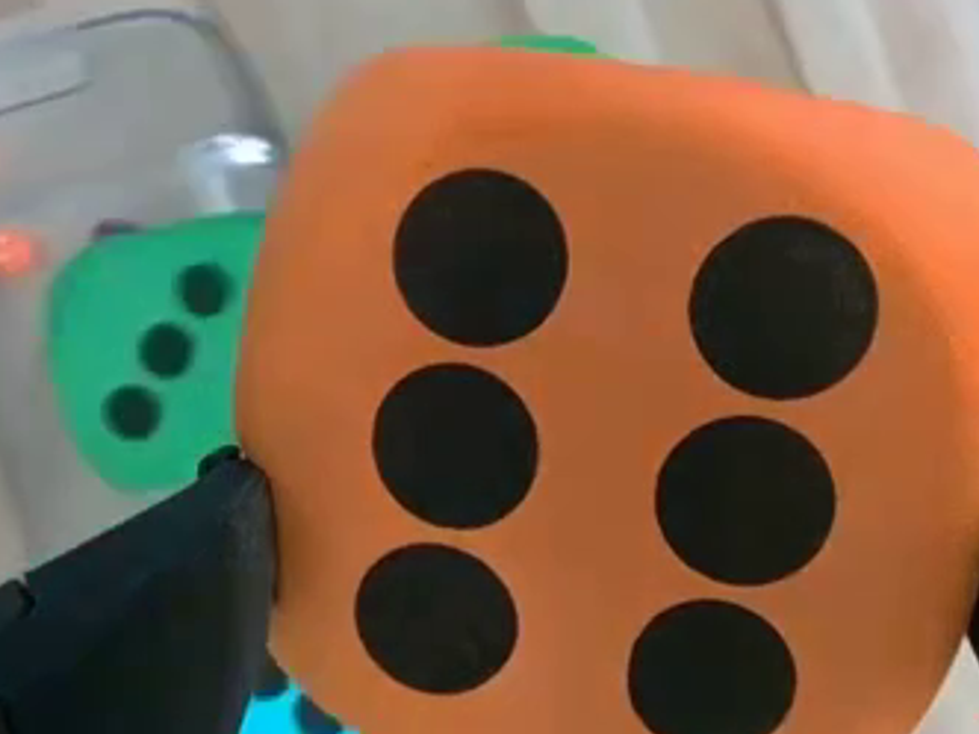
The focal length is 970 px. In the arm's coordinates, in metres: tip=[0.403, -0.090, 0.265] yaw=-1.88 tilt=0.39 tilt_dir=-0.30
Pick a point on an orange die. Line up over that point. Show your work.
Orange die: at (620, 434)
Going straight down, the gripper lands at: (632, 512)
Error right in the image ≈ -0.002 m
Error up in the image ≈ 0.010 m
Image right, in the arm's axes = (cos(yaw), sin(yaw)) = (cos(-1.88), sin(-1.88)) = (-0.304, -0.953)
Image up, in the arm's axes = (-sin(yaw), cos(yaw)) = (0.953, -0.304)
Move = error right · image right + error up · image up = -0.002 · (-0.304, -0.953) + 0.010 · (0.953, -0.304) = (0.010, -0.001) m
Target = tip + move = (0.403, -0.090) + (0.010, -0.001) = (0.413, -0.091) m
Distance to move = √(0.010² + (-0.001)²) = 0.010 m
Already lined up (within 0.02 m)? 0.010 < 0.02, so yes
